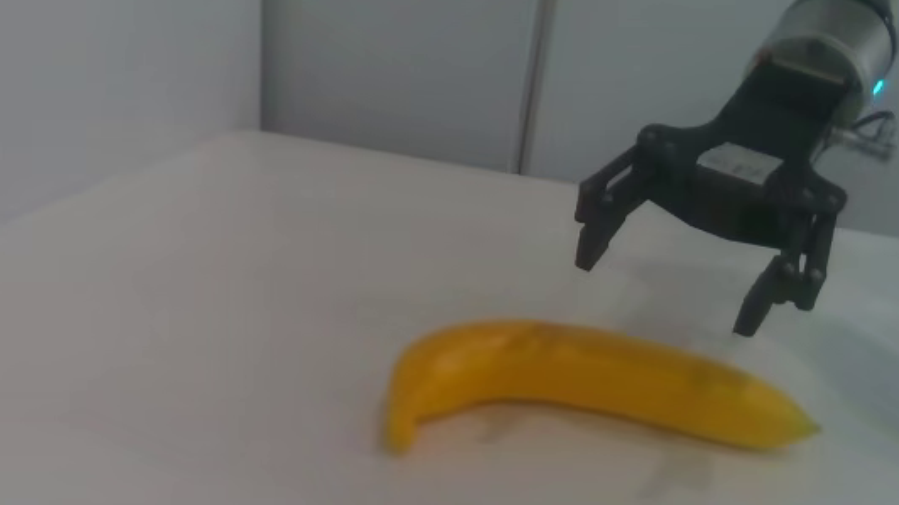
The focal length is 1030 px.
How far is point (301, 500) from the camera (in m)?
0.396
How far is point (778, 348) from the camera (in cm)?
56.6
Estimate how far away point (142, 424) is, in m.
0.441
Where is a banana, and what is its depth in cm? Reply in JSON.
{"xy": [599, 380], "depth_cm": 46.9}
